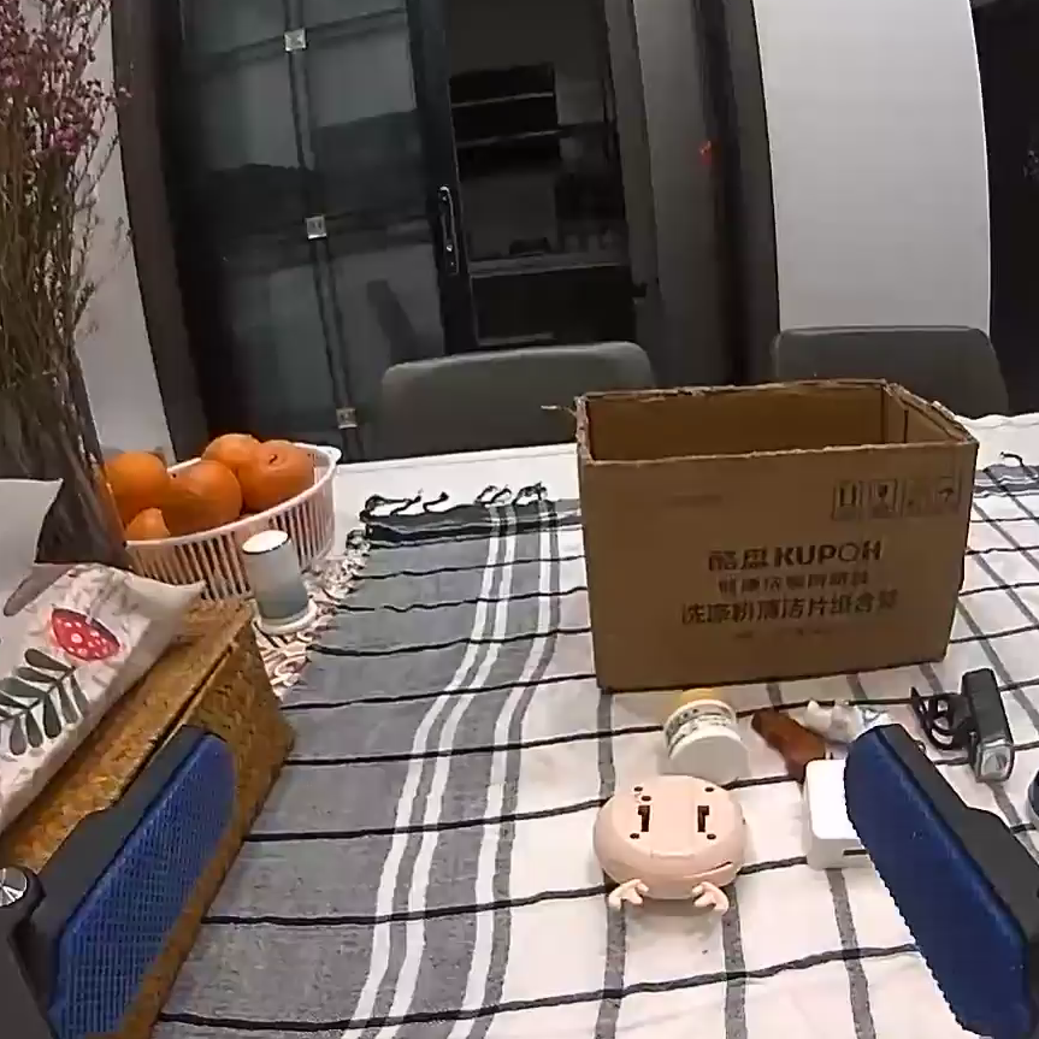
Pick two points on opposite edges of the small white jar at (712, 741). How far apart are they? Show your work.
Actual span ≈ 4.0 cm
Edge pixels: (665, 743), (745, 741)
Apparent span = sqrt((745 - 665)^2 + (743 - 741)^2) = 80 px
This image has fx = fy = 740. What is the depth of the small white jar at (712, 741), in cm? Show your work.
Depth = focal length * actual span / apparent span = 740 * 4.0 / 80 = 37.0 cm
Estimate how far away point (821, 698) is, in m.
0.412
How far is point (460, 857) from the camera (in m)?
0.334
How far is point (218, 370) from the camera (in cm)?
183.1
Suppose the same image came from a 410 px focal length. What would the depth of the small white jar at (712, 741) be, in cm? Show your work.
Depth = focal length * actual span / apparent span = 410 * 4.0 / 80 = 20.5 cm
